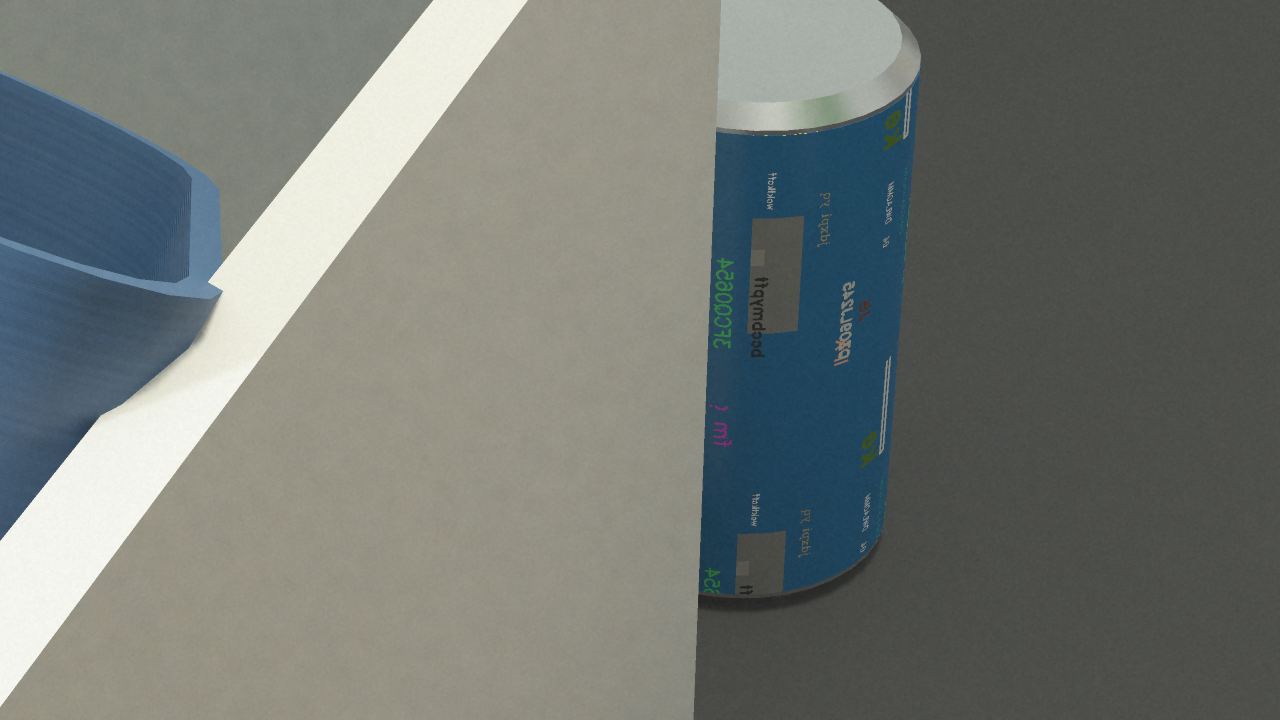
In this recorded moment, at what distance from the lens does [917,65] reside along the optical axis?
0.633 meters

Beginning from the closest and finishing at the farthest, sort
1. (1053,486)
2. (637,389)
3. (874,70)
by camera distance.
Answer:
(637,389) < (874,70) < (1053,486)

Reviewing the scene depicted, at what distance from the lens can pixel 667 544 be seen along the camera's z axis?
580 mm

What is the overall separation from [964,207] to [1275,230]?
0.260 feet

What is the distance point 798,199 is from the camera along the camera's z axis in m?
0.620

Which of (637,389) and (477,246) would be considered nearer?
(477,246)

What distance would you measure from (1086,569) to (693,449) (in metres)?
0.140

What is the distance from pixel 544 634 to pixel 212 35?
0.131m

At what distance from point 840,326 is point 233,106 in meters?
0.140

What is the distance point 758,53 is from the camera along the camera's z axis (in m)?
0.628

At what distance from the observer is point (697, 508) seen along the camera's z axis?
599mm

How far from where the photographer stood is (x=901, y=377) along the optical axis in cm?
75.2

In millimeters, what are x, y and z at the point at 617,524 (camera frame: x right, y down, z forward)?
(-4, 28, 540)

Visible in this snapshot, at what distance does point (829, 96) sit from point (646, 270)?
10.2cm

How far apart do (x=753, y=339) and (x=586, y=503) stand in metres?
0.128

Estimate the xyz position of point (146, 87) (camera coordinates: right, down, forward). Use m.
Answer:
(-0.089, -0.049, 0.574)

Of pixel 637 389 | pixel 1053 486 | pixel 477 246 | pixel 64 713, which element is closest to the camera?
pixel 64 713

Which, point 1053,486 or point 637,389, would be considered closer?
point 637,389

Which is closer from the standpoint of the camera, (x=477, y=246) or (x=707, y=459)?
(x=477, y=246)

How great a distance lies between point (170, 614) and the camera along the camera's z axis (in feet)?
1.142

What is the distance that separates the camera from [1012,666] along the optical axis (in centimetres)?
66.4

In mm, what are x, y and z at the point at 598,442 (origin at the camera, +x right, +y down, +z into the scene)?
(-7, 13, 517)

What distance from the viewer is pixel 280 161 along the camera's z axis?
22.58 inches
